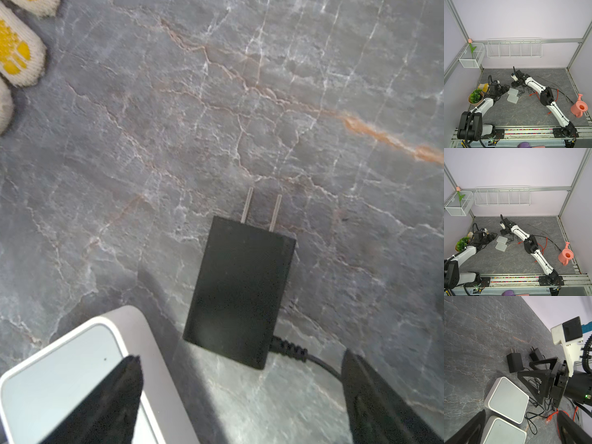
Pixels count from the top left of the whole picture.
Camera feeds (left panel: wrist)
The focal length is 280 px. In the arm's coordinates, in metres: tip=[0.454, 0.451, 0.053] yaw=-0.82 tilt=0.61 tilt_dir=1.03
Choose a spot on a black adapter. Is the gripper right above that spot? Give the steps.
Black adapter: at (240, 292)
Going straight down, the gripper lands at: (243, 359)
Error right in the picture ≈ -0.001 m
Error up in the picture ≈ 0.023 m
Picture right, in the arm's axes = (cos(yaw), sin(yaw)) = (cos(-0.82), sin(-0.82)) = (0.682, -0.731)
Picture up, in the arm's axes = (-sin(yaw), cos(yaw)) = (0.731, 0.682)
Move = error right · picture right + error up · picture up = -0.001 · (0.682, -0.731) + 0.023 · (0.731, 0.682) = (0.016, 0.016) m
Target = tip + move = (0.454, 0.451) + (0.016, 0.016) = (0.470, 0.467) m
Length of the move = √(0.016² + 0.016²) = 0.023 m
Lined up (within 0.02 m)? 0.023 ≥ 0.02, so no
